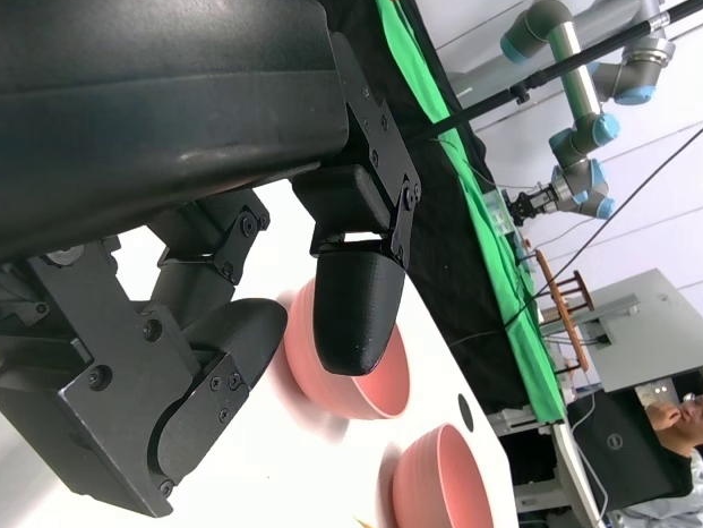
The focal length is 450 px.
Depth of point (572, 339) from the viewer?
1.280 m
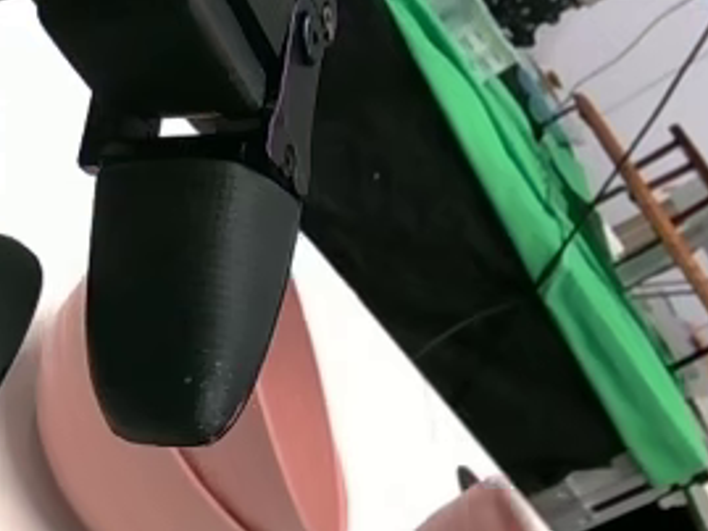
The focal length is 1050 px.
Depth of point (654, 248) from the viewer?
1.586 m
